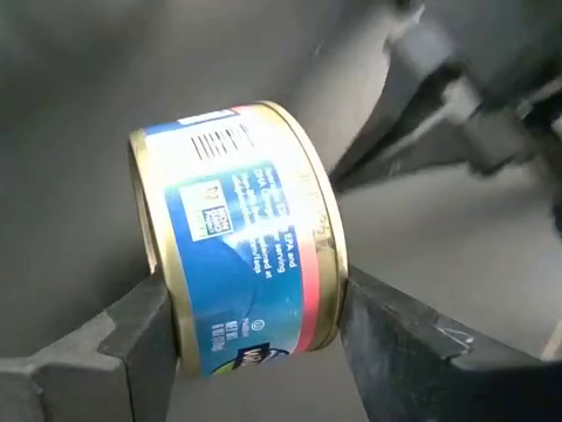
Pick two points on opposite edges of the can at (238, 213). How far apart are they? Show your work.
True span ~ 7.1 cm
Endpoints: (214, 113), (273, 359)
Span in pixels = sqrt((273 - 214)**2 + (359 - 113)**2) = 253 px
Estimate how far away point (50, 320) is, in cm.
20.4
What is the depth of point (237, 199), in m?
0.091
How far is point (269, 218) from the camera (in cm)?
9.1
